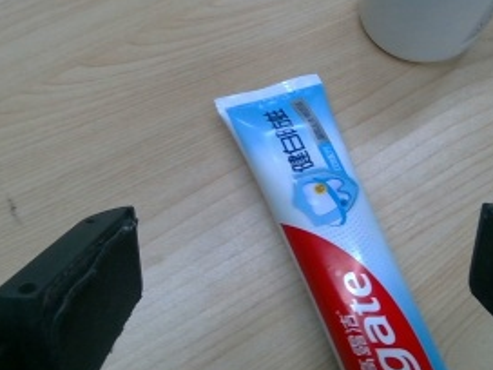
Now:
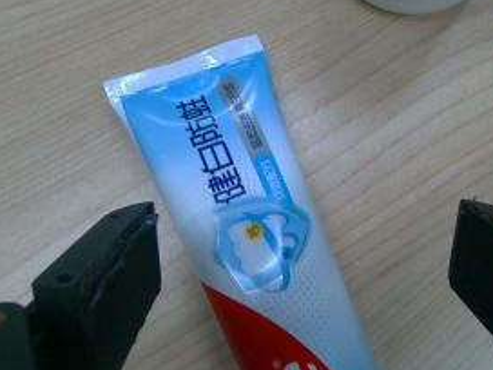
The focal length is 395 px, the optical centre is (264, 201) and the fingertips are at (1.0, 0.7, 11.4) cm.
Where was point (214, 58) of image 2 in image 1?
[289, 87]
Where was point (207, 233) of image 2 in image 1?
[288, 189]
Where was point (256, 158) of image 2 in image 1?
[320, 145]
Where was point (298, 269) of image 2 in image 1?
[351, 213]
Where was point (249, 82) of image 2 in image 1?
[313, 101]
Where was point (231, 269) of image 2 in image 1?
[305, 211]
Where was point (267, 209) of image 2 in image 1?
[329, 176]
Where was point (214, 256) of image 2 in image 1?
[293, 203]
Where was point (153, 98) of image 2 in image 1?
[247, 110]
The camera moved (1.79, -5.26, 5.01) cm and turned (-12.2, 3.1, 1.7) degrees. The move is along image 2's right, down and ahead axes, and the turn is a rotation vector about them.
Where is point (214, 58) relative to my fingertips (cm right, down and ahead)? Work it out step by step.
In image 1: (289, 87)
Lens distortion: small
Without the rotation = (289, 87) rotated by (12.2, -3.1, -1.7) degrees = (264, -12)
Shift in y = -12 - 58 = -70 px
Pixels from centre = -12 - 201 = -213 px
Depth = (focal length * move down - pixels from centre * move ahead) / shift = (395 * (-5.26) - (-213) * 5.01) / (-70) = (-2077.7 - (-1067.13)) / (-70) = -1010.57 / (-70) = 14.4 cm
Right of the camera = (x - centre x) * depth / focal length = (214 - 264) * 14.4 / 395 = -1.8 cm
Down from the camera = (y - centre y) * depth / focal length = (58 - 201) * 14.4 / 395 = -5.2 cm
Offset = (right, down, depth) - fingertips = (-1.8, -5.2, 14.4) - (1.0, 0.7, 11.4) = (-2.8, -5.9, 3.0) cm
Between the fingers? no
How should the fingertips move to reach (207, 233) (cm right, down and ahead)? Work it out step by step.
In image 1: (288, 189)
Lens distortion: small
Without the rotation = (288, 189) rotated by (12.2, -3.1, -1.7) degrees = (265, 103)
Shift in y = 103 - 233 = -130 px
Pixels from centre = 103 - 201 = -98 px
Depth = (focal length * move down - pixels from centre * move ahead) / shift = (395 * (-5.26) - (-98) * 5.01) / (-130) = (-2077.7 - (-490.98)) / (-130) = -1586.72 / (-130) = 12.2 cm
Right of the camera = (x - centre x) * depth / focal length = (207 - 264) * 12.2 / 395 = -1.8 cm
Down from the camera = (y - centre y) * depth / focal length = (233 - 201) * 12.2 / 395 = 1.0 cm
Offset = (right, down, depth) - fingertips = (-1.8, 1.0, 12.2) - (1.0, 0.7, 11.4) = (-2.8, 0.3, 0.8) cm
Between the fingers? maybe
